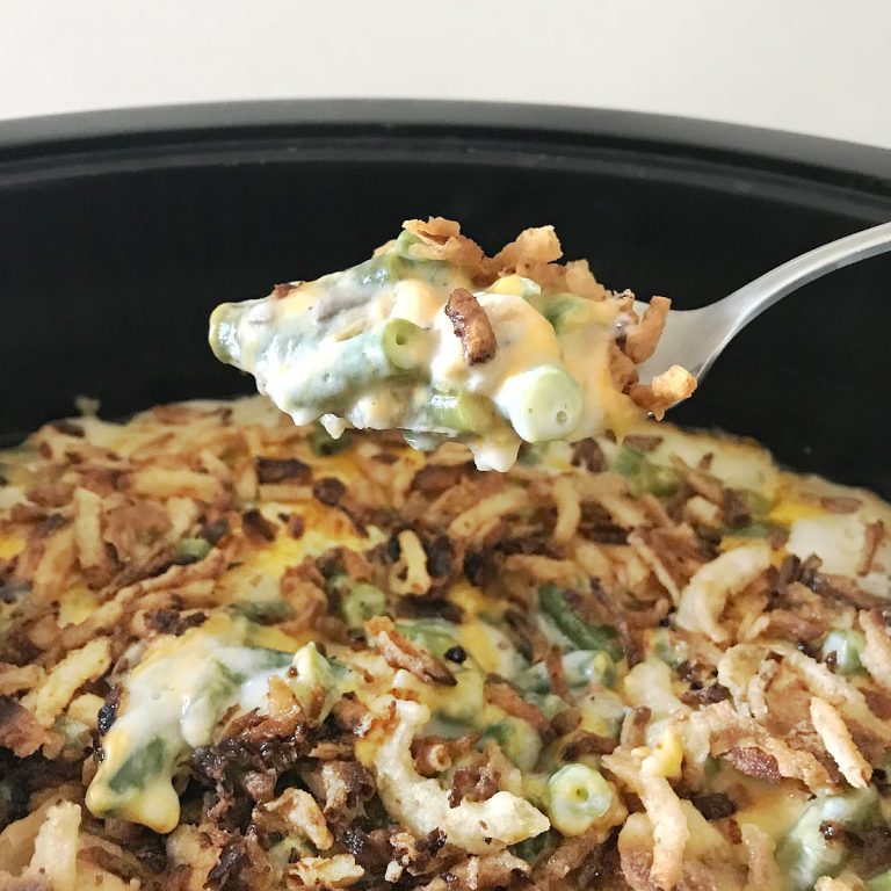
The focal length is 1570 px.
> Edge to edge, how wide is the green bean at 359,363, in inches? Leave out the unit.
0.3
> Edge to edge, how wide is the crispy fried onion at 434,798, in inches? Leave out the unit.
0.3
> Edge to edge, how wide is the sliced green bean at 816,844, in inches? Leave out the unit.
0.4
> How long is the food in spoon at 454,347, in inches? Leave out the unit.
3.0
